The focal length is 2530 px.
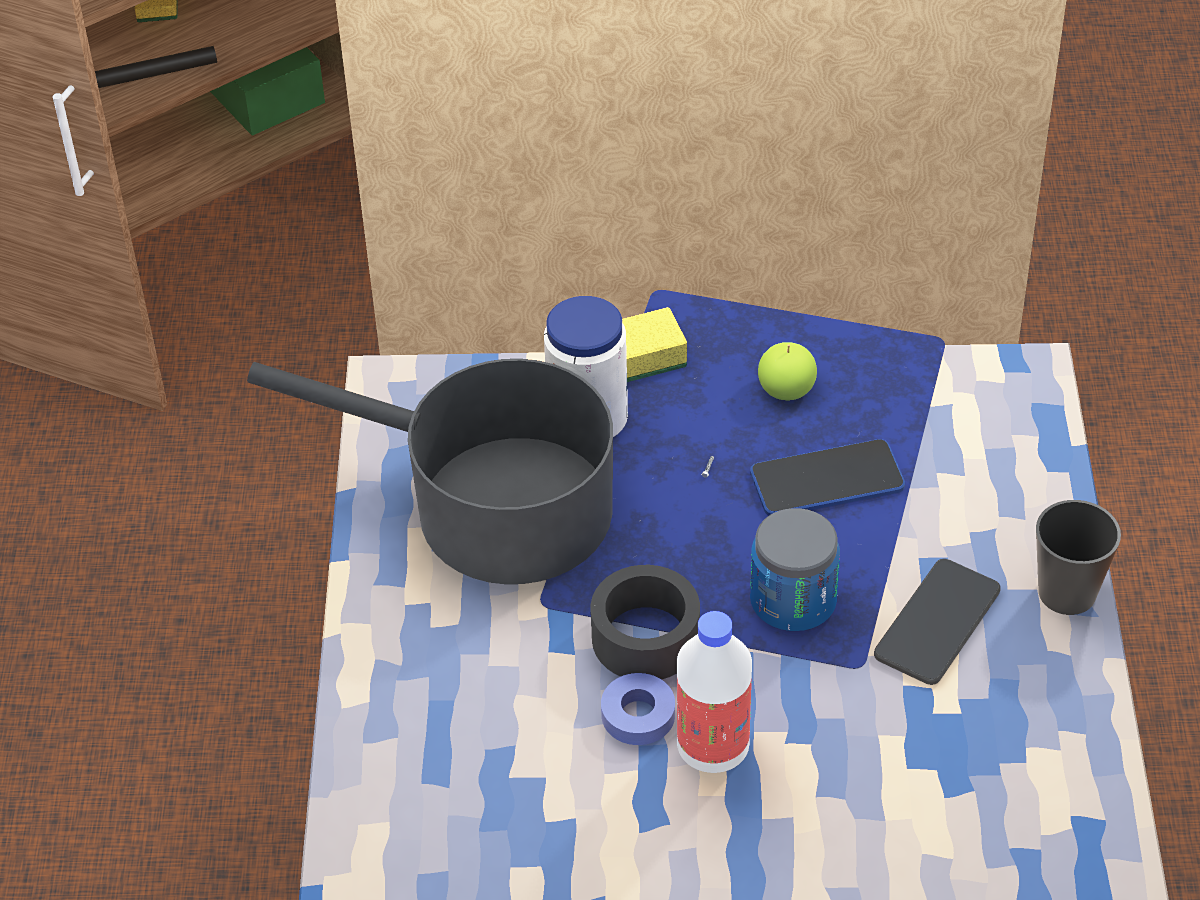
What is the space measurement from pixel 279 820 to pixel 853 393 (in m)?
0.917

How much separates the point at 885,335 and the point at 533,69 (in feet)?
1.612

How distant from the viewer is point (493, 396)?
2.557 m

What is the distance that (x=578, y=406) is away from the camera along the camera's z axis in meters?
2.535

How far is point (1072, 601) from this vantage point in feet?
7.932

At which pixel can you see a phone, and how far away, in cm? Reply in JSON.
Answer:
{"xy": [937, 621], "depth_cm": 242.6}

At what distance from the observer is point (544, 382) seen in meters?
2.539

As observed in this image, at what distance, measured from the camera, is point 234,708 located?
3.161 meters

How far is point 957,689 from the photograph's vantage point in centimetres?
238.2

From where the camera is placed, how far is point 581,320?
2.521 meters

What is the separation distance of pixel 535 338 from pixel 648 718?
864mm

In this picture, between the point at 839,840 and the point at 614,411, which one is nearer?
the point at 839,840

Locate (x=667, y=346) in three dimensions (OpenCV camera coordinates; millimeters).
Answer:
(70, -108, 2641)

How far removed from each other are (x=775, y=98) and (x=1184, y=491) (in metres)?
0.909

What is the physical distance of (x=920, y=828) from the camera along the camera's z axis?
2.278 m

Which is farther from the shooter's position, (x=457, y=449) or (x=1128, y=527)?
(x=1128, y=527)

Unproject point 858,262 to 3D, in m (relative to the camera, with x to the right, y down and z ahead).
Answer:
(0.308, -0.223, 3.014)

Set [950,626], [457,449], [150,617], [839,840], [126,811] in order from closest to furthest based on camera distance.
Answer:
[839,840]
[950,626]
[457,449]
[126,811]
[150,617]
